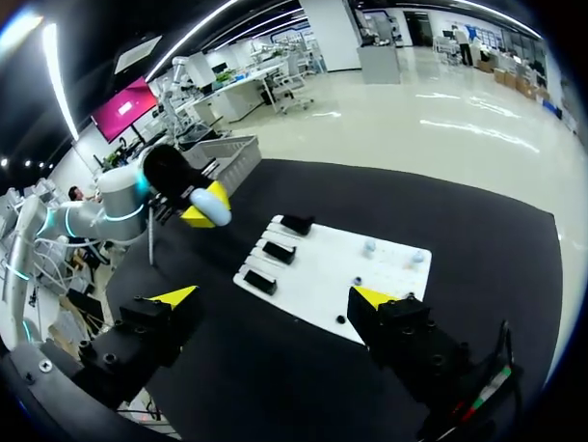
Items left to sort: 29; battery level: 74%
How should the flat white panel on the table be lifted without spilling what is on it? Hold it by opposite edges and keep it level so the small items on top don't slide off.
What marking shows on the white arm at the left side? Glowing blue-green rings
checking depth order, point [443, 154] or point [368, 135] nearer the camera? Answer in a sentence. It looks like point [443, 154] is nearer.
Checking: how far is the board seen at [312, 283] from point [204, 371]? Tell me briefly. 0.24 m or so.
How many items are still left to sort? 29 items
What's the camera's distance to the board seen at [312, 283]? Answer in a sentence. The board seen at [312, 283] sits about 0.30 m away.
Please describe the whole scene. A dark table holds a white panel with several small black and pale items on it, with black and yellow gripper parts in the foreground. A white robot arm reaches in from the left near a grey crate. Behind is a bright open workspace with desks, a pink screen, a shiny floor and a few people.
